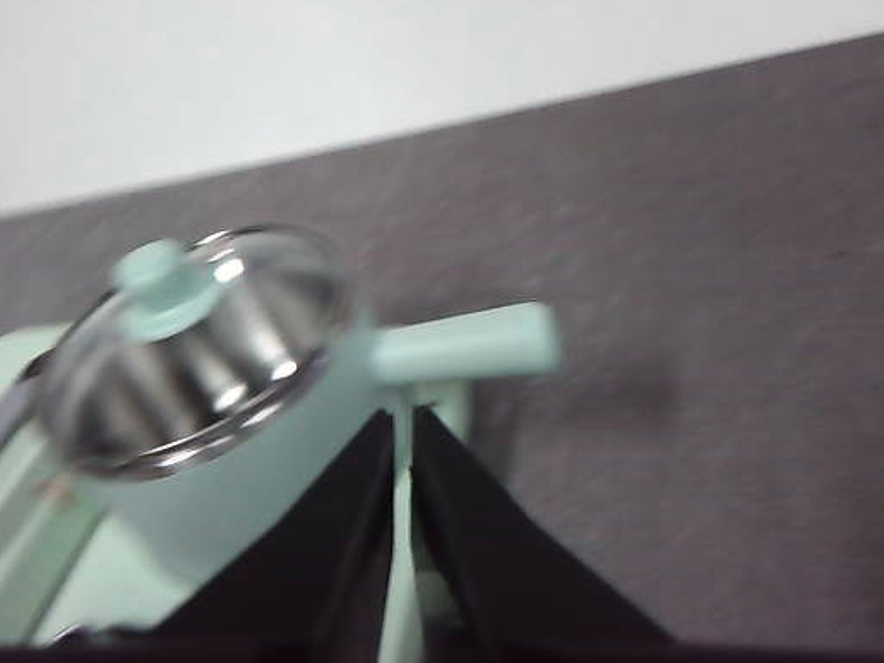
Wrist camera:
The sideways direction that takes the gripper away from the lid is right.
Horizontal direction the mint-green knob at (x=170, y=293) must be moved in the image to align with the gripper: right.
